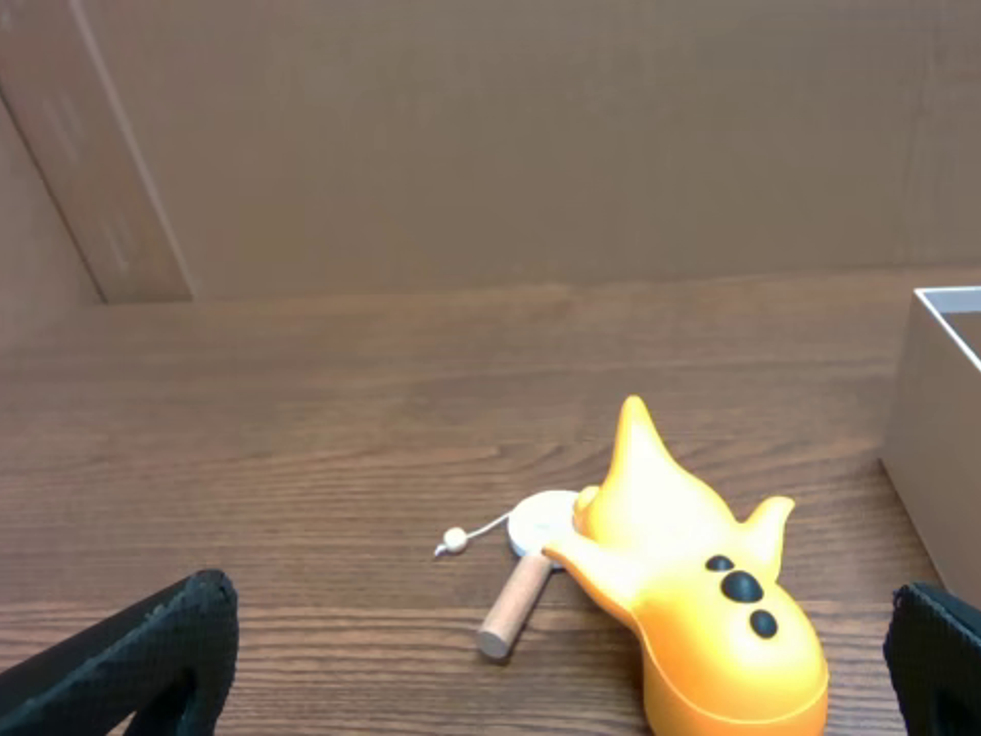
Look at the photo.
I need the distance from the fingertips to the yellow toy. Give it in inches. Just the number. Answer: 6.1
